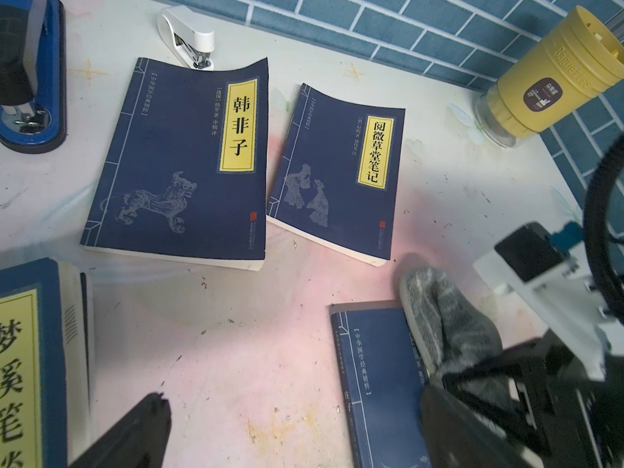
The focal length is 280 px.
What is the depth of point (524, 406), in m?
0.187
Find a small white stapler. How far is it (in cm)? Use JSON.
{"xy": [186, 34], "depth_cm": 26.3}
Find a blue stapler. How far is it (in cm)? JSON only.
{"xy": [13, 45], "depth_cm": 17.1}
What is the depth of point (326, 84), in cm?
36.4
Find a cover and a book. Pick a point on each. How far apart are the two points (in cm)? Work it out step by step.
Cover: pixel (382, 368), depth ~ 24.0 cm
Book: pixel (178, 206), depth ~ 22.1 cm
Difference across the image ~ 21.2 cm
Depth difference = 24.0 - 22.1 = 1.9 cm
Distance = sqrt(difference across the image**2 + depth difference**2) = sqrt(21.2**2 + 1.9**2) = 21.3 cm
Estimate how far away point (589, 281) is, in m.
0.164
